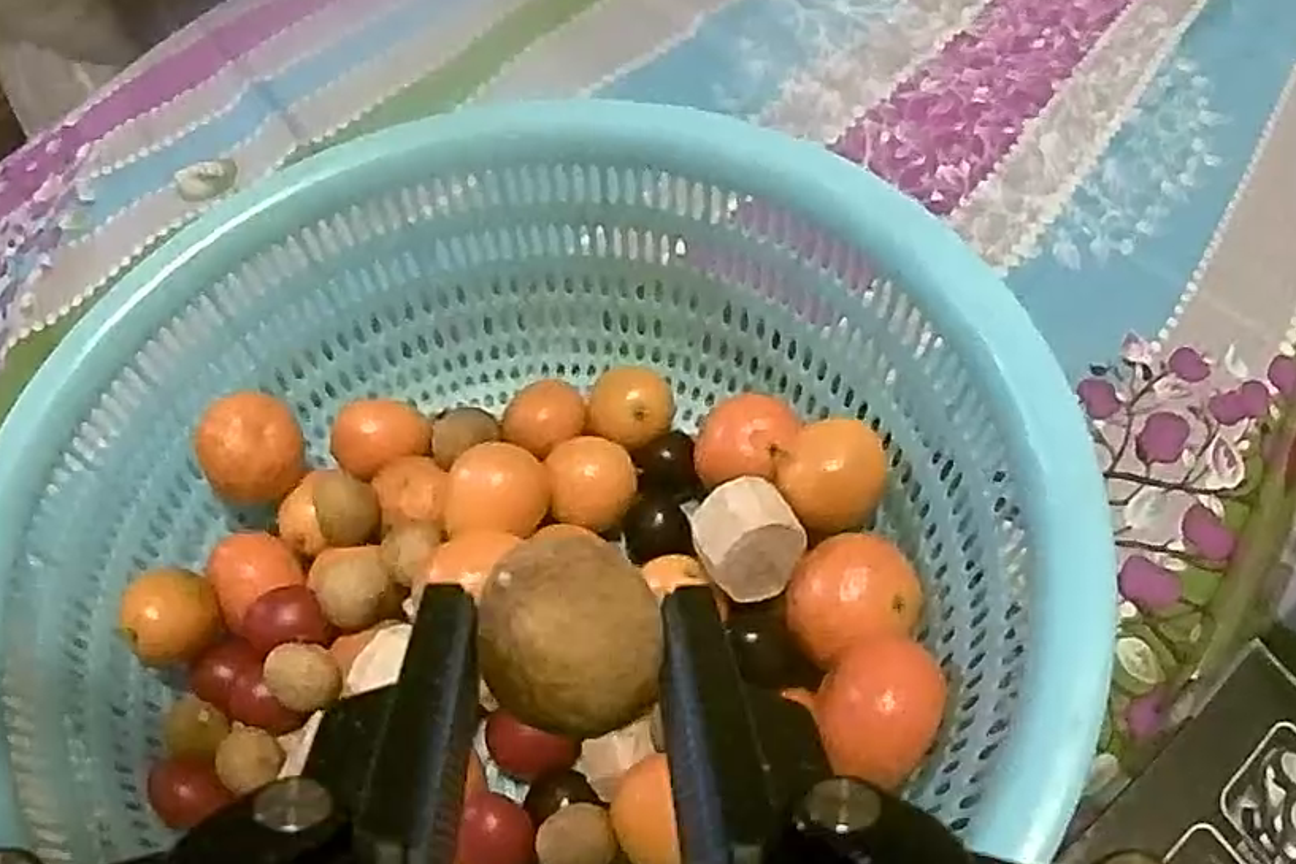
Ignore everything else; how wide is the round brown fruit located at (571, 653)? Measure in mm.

Approximately 21 millimetres.

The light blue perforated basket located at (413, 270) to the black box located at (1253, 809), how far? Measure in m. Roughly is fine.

Roughly 0.34 metres.

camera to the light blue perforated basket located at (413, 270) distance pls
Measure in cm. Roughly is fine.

It's 38 centimetres away.

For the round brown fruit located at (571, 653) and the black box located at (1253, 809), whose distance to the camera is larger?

That's the black box.

